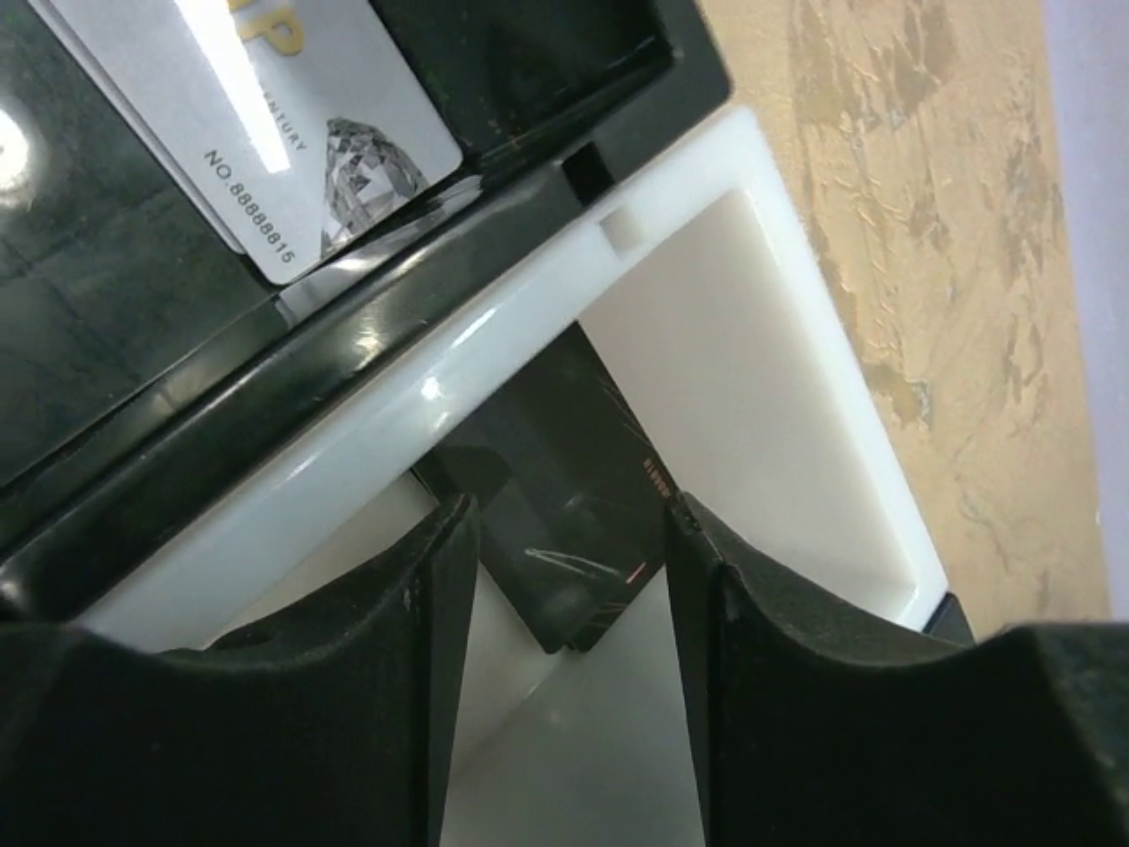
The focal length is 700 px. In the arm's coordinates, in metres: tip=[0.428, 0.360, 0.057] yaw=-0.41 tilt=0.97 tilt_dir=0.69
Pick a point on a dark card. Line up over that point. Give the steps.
Dark card: at (574, 532)
Spot straight below the gripper: (505, 489)
Gap right in the image ≈ 0.021 m
Gap up in the image ≈ -0.013 m
Image right, in the arm's axes = (cos(yaw), sin(yaw)) = (cos(-0.41), sin(-0.41)) = (0.917, -0.399)
Image up, in the arm's axes = (-sin(yaw), cos(yaw)) = (0.399, 0.917)
Move = gap right × image right + gap up × image up = 0.021 × (0.917, -0.399) + (-0.013) × (0.399, 0.917) = (0.014, -0.020) m
New position = tip + move = (0.428, 0.360) + (0.014, -0.020) = (0.442, 0.340) m
Length of the move = √(0.014² + (-0.020)²) = 0.024 m
Lined up before moving (within 0.02 m)? 0.024 ≥ 0.02, so no
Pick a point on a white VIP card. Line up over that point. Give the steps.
White VIP card: at (300, 159)
Spot straight below the gripper: (505, 489)
Gap right in the image ≈ -0.048 m
Gap up in the image ≈ 0.074 m
Image right, in the arm's axes = (cos(yaw), sin(yaw)) = (cos(-0.41), sin(-0.41)) = (0.917, -0.399)
Image up, in the arm's axes = (-sin(yaw), cos(yaw)) = (0.399, 0.917)
Move = gap right × image right + gap up × image up = -0.048 × (0.917, -0.399) + 0.074 × (0.399, 0.917) = (-0.014, 0.087) m
New position = tip + move = (0.428, 0.360) + (-0.014, 0.087) = (0.414, 0.447) m
Length of the move = √((-0.014)² + 0.087²) = 0.088 m
Lined up before moving (within 0.02 m)? 0.088 ≥ 0.02, so no
